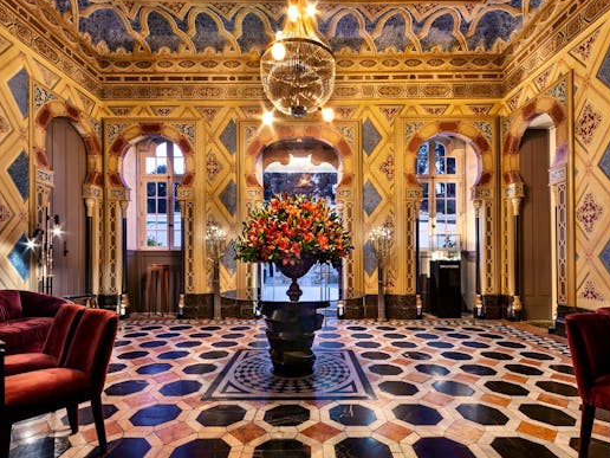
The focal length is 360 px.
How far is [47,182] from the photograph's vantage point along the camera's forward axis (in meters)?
5.60

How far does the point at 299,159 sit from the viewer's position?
34.5ft

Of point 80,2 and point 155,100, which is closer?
point 80,2

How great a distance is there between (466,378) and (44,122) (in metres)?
6.95

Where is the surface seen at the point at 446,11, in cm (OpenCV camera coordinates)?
(255, -395, 664)

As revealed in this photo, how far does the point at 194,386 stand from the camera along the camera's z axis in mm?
3745

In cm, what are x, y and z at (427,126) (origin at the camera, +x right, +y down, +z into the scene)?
(246, -209, 744)

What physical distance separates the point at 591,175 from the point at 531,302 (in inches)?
120

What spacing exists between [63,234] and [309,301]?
5105 millimetres

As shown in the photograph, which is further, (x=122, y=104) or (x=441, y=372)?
(x=122, y=104)

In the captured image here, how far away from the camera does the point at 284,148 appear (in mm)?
9968

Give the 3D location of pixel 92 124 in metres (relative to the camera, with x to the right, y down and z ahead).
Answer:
(-4.20, -2.06, 6.98)

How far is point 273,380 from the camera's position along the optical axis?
3916 millimetres

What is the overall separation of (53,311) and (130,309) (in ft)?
11.0

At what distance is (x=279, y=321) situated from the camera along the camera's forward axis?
4.08 meters

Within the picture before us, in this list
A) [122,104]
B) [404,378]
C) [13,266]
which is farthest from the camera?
[122,104]

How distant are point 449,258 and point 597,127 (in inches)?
149

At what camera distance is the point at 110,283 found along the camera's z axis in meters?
7.25

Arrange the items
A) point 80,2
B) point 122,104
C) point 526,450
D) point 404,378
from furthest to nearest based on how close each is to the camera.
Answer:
point 122,104
point 80,2
point 404,378
point 526,450

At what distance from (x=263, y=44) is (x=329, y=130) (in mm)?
2143

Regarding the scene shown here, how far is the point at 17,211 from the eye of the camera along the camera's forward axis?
4.99m

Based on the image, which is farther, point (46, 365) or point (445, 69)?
point (445, 69)

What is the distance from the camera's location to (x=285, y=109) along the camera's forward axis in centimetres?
441
